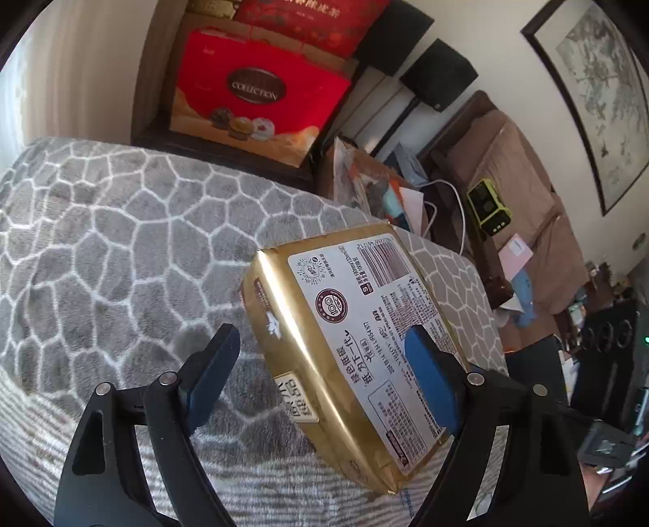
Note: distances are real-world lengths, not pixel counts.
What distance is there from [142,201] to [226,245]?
0.072 metres

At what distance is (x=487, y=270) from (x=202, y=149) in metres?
0.654

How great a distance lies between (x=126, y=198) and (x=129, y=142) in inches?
13.71

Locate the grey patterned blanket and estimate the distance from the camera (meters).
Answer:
(121,243), 0.117 meters

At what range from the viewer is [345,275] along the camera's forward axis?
0.387ft

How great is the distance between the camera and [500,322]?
2.270ft

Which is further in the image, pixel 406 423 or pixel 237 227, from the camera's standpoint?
pixel 237 227

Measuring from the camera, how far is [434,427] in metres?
0.097

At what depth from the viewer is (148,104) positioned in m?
0.351

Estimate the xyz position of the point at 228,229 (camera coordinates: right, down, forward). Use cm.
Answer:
(-6.4, -2.2, 16.1)

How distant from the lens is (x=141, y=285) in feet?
0.371

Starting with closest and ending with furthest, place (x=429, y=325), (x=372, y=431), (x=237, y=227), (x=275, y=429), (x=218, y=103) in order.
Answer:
(x=372, y=431) → (x=275, y=429) → (x=429, y=325) → (x=237, y=227) → (x=218, y=103)

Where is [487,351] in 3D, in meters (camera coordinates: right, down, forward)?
(0.197, 0.108, 0.238)

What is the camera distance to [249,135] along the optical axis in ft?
1.530

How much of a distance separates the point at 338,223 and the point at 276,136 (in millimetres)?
368

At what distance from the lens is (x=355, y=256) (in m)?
0.126

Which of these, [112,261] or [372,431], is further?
[112,261]

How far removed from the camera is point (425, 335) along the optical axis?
96mm

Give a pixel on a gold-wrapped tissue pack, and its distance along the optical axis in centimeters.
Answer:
(345, 344), 10.1 centimeters
